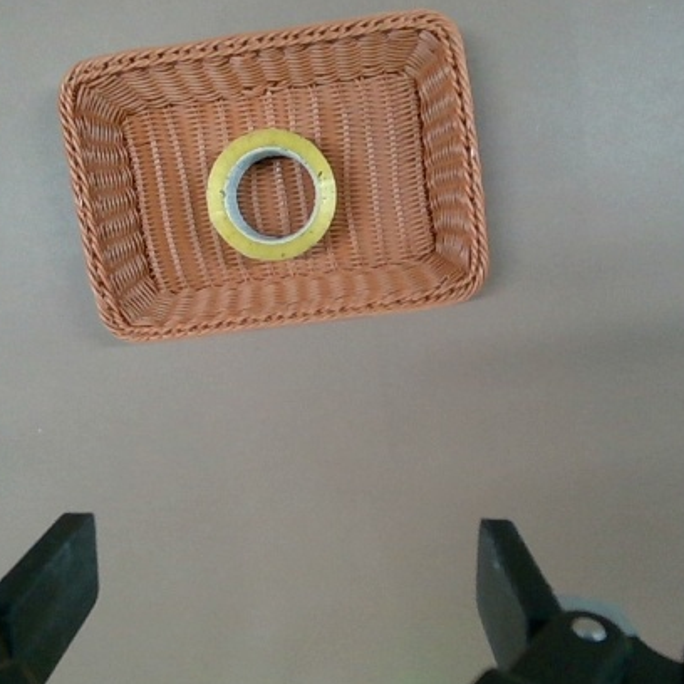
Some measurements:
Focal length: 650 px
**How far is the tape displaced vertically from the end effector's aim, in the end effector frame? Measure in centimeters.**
Up 16.7 cm.

